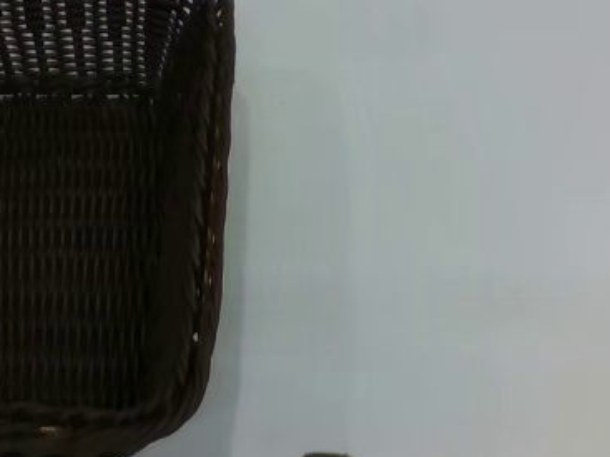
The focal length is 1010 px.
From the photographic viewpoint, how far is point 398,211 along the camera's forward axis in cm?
60.3

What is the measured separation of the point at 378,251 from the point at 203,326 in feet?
0.56

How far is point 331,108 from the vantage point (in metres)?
0.65

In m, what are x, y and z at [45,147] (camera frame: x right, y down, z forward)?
(-0.163, -0.051, 0.626)

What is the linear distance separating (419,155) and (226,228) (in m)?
0.13

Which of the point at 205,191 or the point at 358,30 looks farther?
the point at 358,30

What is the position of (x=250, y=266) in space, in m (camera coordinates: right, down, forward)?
(-0.031, 0.022, 0.577)

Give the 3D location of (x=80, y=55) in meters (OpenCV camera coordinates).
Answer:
(-0.145, -0.112, 0.647)

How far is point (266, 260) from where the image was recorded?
1.902ft

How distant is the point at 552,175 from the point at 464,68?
100 millimetres

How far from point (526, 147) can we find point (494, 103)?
3.9 centimetres

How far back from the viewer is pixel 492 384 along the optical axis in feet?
1.76

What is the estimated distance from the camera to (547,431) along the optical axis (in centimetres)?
52.3

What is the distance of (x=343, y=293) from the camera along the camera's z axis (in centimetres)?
56.8

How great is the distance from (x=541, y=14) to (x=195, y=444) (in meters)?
0.39

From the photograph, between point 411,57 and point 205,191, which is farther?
point 411,57

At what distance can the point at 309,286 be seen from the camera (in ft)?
1.87

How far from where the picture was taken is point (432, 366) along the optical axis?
543mm

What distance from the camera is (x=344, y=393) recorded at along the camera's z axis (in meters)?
0.53
